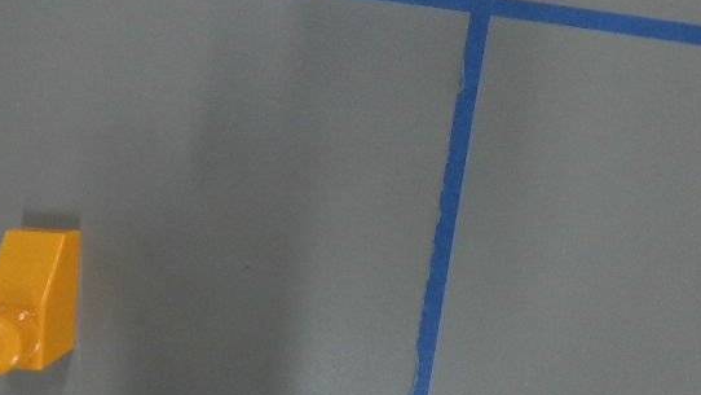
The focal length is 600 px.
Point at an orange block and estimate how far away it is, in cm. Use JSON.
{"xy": [23, 329], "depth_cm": 27.5}
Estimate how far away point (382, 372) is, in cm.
31.2
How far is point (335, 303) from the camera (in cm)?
31.2
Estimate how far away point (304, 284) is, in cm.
31.3
